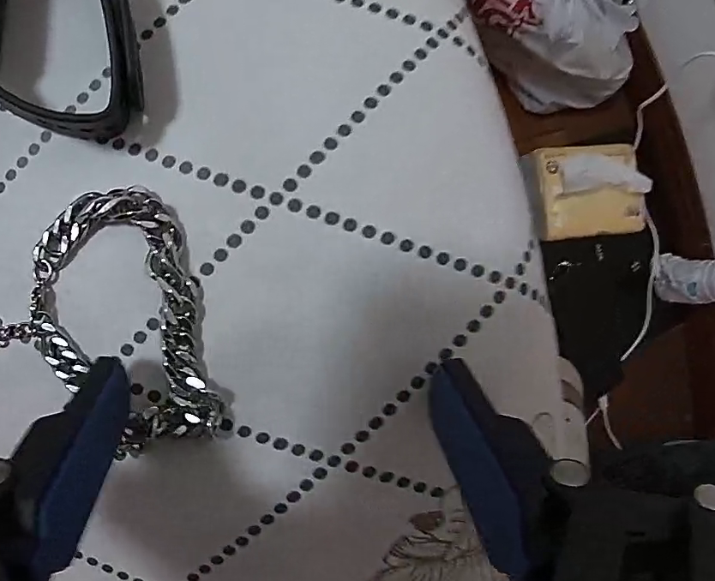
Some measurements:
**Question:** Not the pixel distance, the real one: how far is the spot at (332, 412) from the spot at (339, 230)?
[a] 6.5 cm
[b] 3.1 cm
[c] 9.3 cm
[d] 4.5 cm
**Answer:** d

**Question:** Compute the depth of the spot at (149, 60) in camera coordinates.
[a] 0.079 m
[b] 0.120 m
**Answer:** b

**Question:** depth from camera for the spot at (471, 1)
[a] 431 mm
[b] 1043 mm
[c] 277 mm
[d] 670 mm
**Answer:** a

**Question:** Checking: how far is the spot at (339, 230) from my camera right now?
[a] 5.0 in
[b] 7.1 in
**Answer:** a

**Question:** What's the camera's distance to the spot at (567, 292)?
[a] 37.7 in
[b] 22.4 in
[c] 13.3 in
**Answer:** b

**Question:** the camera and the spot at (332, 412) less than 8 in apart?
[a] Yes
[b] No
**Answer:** a

